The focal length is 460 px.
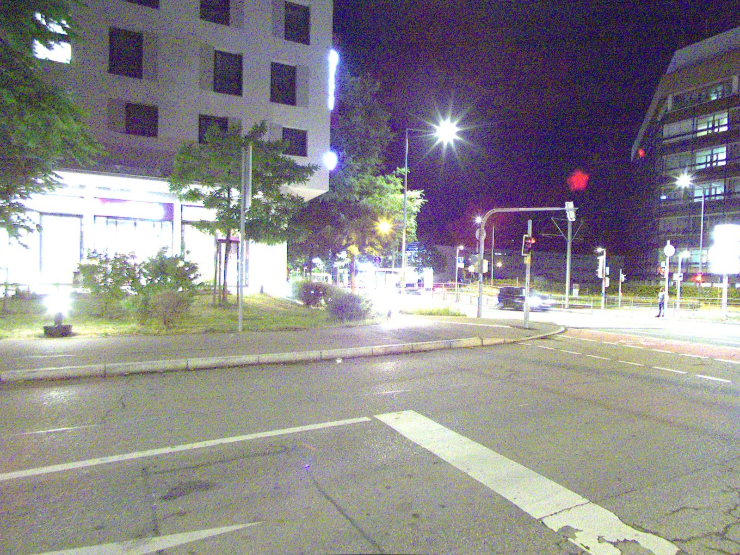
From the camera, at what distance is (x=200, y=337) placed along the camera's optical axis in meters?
8.46

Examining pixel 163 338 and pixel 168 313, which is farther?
pixel 168 313

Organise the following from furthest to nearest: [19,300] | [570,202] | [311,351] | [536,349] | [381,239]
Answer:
[381,239] > [570,202] > [19,300] > [536,349] > [311,351]

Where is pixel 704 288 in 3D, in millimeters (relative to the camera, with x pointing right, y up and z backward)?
(36363, -1198, -48708)

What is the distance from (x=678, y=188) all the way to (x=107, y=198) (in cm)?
6235

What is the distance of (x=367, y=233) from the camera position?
30.9 m

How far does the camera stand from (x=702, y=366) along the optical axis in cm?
813

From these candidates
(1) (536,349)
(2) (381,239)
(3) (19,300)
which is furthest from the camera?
(2) (381,239)

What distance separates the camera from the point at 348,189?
102 ft

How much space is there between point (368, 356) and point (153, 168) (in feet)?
41.8

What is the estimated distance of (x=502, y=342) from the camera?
10.6 m

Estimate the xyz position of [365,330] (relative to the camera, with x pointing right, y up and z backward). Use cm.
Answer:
(-11, -115, -1023)

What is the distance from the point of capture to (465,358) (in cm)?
823

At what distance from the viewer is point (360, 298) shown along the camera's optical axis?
12.6 metres

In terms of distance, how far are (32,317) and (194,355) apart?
204 inches

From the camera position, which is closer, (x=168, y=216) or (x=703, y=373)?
(x=703, y=373)

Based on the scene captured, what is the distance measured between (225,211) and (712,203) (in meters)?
60.1

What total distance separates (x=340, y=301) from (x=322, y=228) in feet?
67.4

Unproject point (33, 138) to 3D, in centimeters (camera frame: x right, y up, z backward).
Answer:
(-556, 222, -768)

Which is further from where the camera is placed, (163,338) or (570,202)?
(570,202)

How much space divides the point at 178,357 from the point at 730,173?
63.7 meters

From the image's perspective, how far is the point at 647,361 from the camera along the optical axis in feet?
27.5

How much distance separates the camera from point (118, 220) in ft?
62.8
